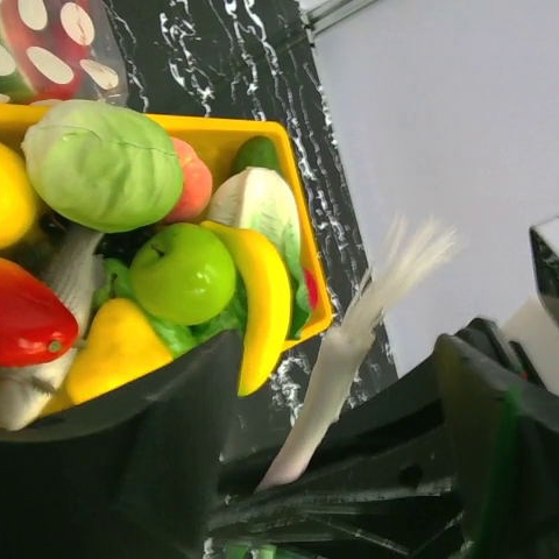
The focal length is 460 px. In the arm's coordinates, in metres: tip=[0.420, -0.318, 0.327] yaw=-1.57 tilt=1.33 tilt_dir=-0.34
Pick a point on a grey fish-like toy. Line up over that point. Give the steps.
Grey fish-like toy: pixel (8, 395)
Spot straight below the gripper: (16, 375)
Gap right in the picture ≈ -0.002 m
Gap up in the picture ≈ -0.013 m
Picture right, in the arm's axes = (cos(yaw), sin(yaw)) = (cos(-1.57), sin(-1.57)) = (0.001, -1.000)
Picture up, in the arm's axes = (-sin(yaw), cos(yaw)) = (1.000, 0.001)
Move = gap right · picture right + gap up · picture up = -0.002 · (0.001, -1.000) + (-0.013) · (1.000, 0.001) = (-0.013, 0.002) m
Target = tip + move = (0.420, -0.318) + (-0.013, 0.002) = (0.407, -0.316) m
Length of the move = √((-0.013)² + 0.002²) = 0.013 m
Lined up already (within 0.02 m)? 0.013 < 0.02, so yes
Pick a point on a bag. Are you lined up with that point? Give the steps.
Bag: pixel (36, 51)
Spot straight below the gripper: (16, 375)
Gap right in the picture ≈ -0.042 m, ignoring height (the point only appears right of the landing spot because of the viewpoint)
Gap up in the picture ≈ 0.216 m
Picture right, in the arm's axes = (cos(yaw), sin(yaw)) = (cos(-1.57), sin(-1.57)) = (0.001, -1.000)
Picture up, in the arm's axes = (-sin(yaw), cos(yaw)) = (1.000, 0.001)
Move = gap right · picture right + gap up · picture up = -0.042 · (0.001, -1.000) + 0.216 · (1.000, 0.001) = (0.216, 0.042) m
Target = tip + move = (0.420, -0.318) + (0.216, 0.042) = (0.636, -0.276) m
Length of the move = √(0.216² + 0.042²) = 0.220 m
Lined up (within 0.02 m)? 0.220 ≥ 0.02, so no
